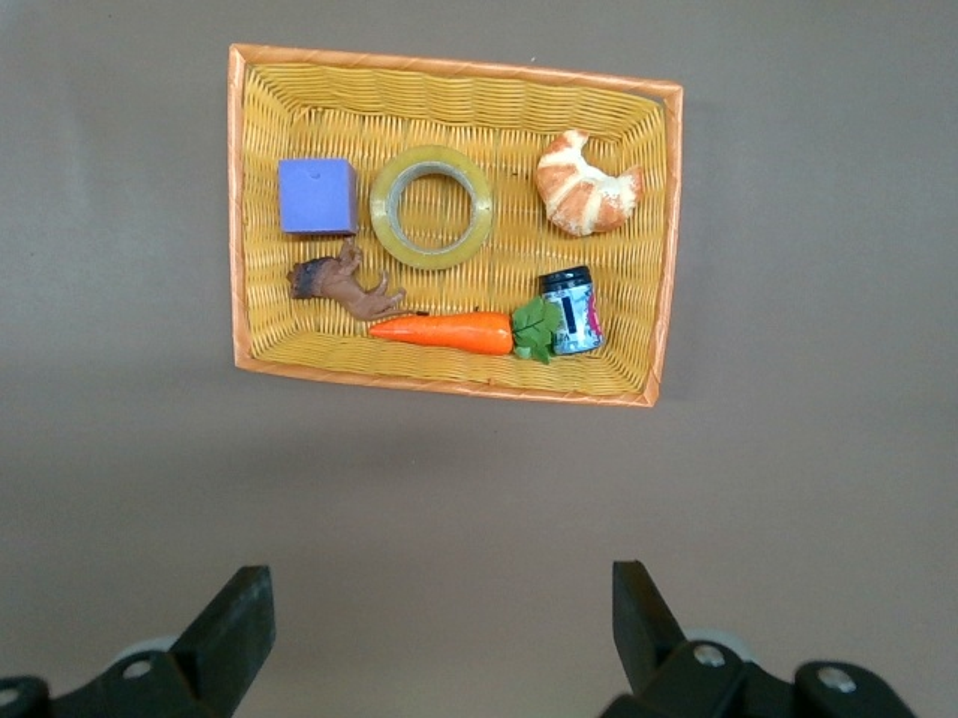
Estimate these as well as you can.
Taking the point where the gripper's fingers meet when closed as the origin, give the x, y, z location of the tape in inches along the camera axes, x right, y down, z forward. (-2.0, -9.4, 14.1)
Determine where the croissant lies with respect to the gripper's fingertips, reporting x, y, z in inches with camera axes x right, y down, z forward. (4.2, -8.1, 14.1)
